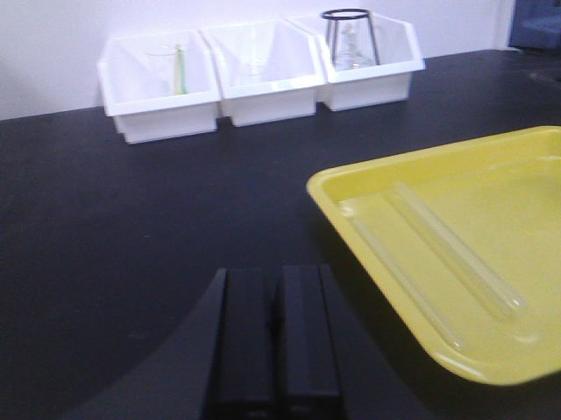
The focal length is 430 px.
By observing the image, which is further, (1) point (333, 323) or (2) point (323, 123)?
(2) point (323, 123)

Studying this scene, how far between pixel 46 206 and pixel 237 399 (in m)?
0.488

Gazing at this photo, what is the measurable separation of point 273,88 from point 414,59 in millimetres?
225

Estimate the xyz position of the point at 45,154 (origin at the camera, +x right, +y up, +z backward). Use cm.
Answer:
(-32.1, 5.2, -61.9)

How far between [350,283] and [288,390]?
0.930 ft

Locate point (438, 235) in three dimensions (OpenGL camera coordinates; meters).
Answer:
(0.152, -0.041, -0.397)

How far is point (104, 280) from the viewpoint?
1.235 feet

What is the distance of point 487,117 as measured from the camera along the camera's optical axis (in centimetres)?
62.3

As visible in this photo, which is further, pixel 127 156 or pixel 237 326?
pixel 127 156

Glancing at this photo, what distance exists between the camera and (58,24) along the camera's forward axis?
712 mm

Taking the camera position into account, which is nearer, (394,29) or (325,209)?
(325,209)

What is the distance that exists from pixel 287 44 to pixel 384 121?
0.229 metres

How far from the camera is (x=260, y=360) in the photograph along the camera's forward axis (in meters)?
0.086

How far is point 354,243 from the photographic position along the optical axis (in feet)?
1.141

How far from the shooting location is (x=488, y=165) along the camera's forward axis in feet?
1.605

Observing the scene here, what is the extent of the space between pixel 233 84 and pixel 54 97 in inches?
12.34

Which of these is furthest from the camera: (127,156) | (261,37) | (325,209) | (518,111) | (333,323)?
(261,37)

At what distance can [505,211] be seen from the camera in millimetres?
423

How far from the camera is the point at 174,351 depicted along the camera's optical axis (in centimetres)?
8.1

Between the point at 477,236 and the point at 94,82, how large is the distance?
2.183ft

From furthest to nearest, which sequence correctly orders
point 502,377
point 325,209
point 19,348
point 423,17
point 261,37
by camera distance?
1. point 423,17
2. point 261,37
3. point 325,209
4. point 19,348
5. point 502,377

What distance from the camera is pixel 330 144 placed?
0.581 meters

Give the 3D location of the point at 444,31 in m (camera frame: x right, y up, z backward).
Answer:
(0.356, 0.327, -0.898)
